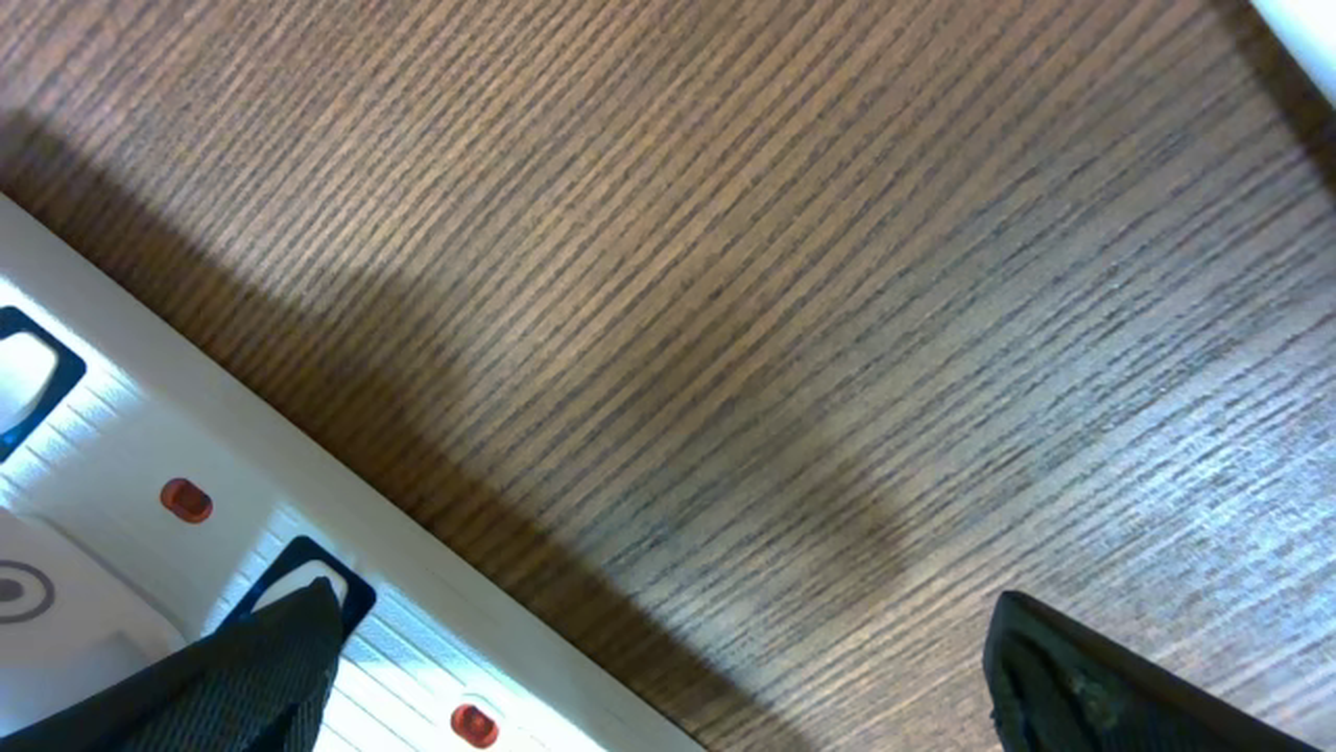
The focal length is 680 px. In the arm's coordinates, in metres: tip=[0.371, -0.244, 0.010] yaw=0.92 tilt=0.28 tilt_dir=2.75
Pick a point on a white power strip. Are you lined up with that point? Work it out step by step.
White power strip: pixel (159, 420)
Going straight down, the gripper lands at: (669, 559)
Gap right in the picture ≈ -0.079 m
Gap up in the picture ≈ 0.026 m
Picture right, in the arm's axes = (cos(yaw), sin(yaw)) = (cos(0.92), sin(0.92)) = (0.606, 0.796)
Picture up, in the arm's axes = (-sin(yaw), cos(yaw)) = (-0.796, 0.606)
Move = gap right × picture right + gap up × picture up = -0.079 × (0.606, 0.796) + 0.026 × (-0.796, 0.606) = (-0.069, -0.047) m
Goal = tip + move = (0.371, -0.244) + (-0.069, -0.047) = (0.302, -0.291) m
Distance to move = √((-0.069)² + (-0.047)²) = 0.083 m
Lined up (within 0.02 m)? 0.083 ≥ 0.02, so no
